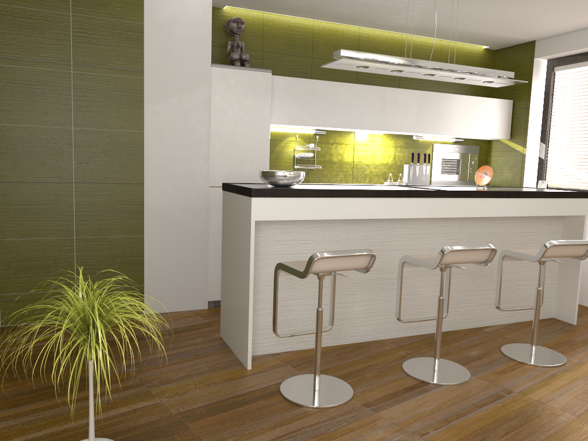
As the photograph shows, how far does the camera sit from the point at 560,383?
10.3ft

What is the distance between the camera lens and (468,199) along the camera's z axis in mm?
3717

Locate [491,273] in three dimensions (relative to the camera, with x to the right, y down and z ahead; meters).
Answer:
(1.61, 0.43, 4.17)

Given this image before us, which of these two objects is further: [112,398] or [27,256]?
[27,256]

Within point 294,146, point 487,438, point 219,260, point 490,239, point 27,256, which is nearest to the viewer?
point 487,438

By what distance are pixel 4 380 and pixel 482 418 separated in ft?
8.72

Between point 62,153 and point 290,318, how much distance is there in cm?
211

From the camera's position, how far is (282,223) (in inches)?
133

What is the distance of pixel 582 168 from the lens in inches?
203

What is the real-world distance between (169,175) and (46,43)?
1.29m

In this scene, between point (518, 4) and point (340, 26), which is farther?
point (340, 26)

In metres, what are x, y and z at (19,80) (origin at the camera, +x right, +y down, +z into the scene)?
(-1.98, -1.01, 3.67)

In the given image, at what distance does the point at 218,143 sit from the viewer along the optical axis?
14.1 ft

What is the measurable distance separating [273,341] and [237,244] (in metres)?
0.71

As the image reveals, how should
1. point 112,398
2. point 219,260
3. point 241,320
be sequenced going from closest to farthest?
point 112,398
point 241,320
point 219,260

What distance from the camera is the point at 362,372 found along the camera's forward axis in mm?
3204

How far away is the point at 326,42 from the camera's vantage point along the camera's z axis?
5.09 m

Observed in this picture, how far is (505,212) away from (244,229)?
2.04m

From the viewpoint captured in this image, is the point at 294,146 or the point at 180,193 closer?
the point at 180,193

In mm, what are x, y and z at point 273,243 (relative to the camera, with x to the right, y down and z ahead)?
(-135, 150, 3373)

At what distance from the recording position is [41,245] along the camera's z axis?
12.7 ft

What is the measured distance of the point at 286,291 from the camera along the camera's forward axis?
11.3 feet

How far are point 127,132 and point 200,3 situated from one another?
1199mm
